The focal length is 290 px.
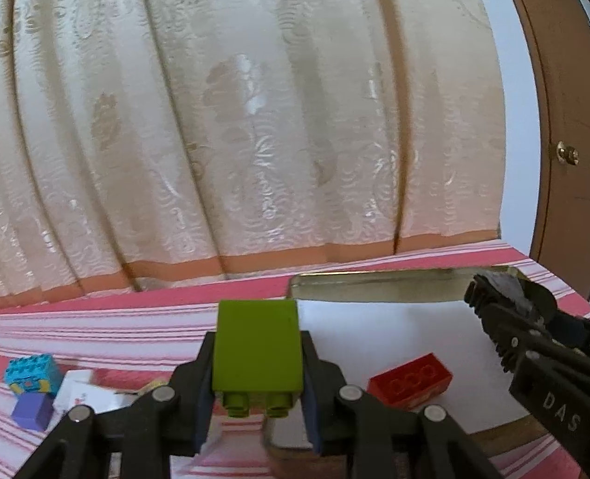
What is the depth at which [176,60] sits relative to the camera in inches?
11.80

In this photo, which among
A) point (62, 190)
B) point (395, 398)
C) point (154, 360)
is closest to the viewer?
point (395, 398)

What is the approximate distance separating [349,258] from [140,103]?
1.203 ft

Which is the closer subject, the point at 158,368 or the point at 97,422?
the point at 97,422

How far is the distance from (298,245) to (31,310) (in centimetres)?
49.2

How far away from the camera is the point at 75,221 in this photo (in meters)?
0.32

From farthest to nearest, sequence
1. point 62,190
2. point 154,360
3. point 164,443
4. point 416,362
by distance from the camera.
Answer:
1. point 62,190
2. point 154,360
3. point 416,362
4. point 164,443

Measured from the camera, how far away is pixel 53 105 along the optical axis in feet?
0.82

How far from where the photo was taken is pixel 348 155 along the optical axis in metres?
0.38

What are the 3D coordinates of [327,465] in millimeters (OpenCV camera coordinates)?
(23, 124, 120)

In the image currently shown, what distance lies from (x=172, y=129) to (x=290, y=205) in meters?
0.19

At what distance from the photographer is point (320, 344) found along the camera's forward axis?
0.26 metres

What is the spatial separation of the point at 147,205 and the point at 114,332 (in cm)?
17.6

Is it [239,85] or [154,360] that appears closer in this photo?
[154,360]

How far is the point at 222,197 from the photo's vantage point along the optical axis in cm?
37.1

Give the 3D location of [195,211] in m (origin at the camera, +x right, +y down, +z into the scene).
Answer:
(-0.131, -0.039, 0.359)

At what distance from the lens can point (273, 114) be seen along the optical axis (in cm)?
32.9

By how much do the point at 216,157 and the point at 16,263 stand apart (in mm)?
413

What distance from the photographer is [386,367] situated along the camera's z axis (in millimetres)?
223

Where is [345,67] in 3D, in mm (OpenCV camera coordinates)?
(73, -228, 322)

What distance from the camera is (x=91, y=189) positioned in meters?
0.34

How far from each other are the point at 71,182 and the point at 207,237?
215mm
